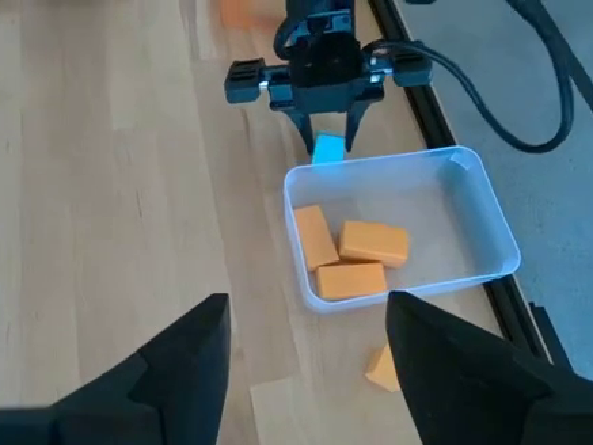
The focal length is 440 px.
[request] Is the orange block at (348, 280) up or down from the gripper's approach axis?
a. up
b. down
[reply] b
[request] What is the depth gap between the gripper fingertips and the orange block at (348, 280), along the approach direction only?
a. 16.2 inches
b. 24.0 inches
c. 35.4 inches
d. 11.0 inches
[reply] d
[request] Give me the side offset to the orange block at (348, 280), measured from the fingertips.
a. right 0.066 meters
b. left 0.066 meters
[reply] a
